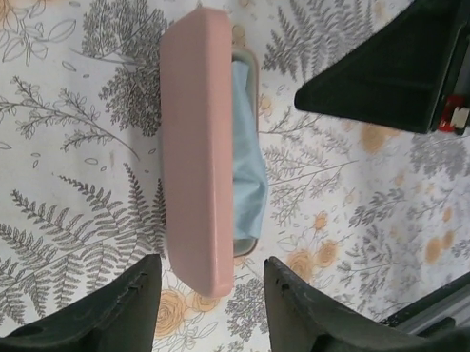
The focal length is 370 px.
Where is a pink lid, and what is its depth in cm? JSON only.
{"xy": [196, 79], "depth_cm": 19.9}
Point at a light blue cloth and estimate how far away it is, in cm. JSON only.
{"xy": [250, 185], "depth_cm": 29.3}
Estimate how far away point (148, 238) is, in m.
0.28
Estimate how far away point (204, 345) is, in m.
0.32
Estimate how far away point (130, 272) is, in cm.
11.9
